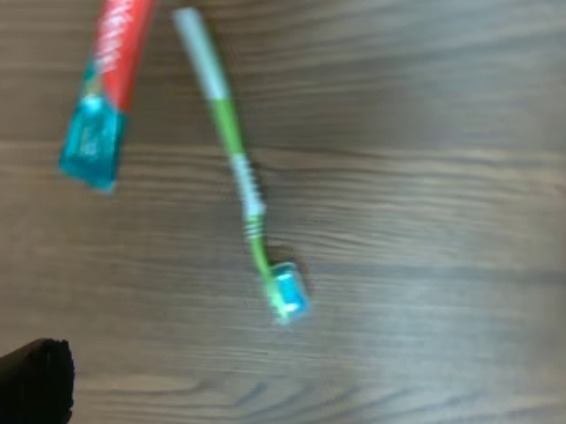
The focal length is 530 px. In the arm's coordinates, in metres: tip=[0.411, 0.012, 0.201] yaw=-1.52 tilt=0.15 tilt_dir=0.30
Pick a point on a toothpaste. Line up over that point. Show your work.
Toothpaste: pixel (88, 159)
Where the gripper would land: (334, 128)
Gap right in the picture ≈ -0.138 m
Gap up in the picture ≈ -0.017 m
Picture right, in the arm's axes = (cos(yaw), sin(yaw)) = (cos(-1.52), sin(-1.52)) = (0.051, -0.999)
Picture up, in the arm's axes = (-sin(yaw), cos(yaw)) = (0.999, 0.051)
Move = gap right × picture right + gap up × picture up = -0.138 × (0.051, -0.999) + (-0.017) × (0.999, 0.051) = (-0.024, 0.137) m
Goal = tip + move = (0.411, 0.012) + (-0.024, 0.137) = (0.387, 0.149) m
Length of the move = √((-0.024)² + 0.137²) = 0.139 m
Lined up to begin with (within 0.02 m)? 0.139 ≥ 0.02, so no
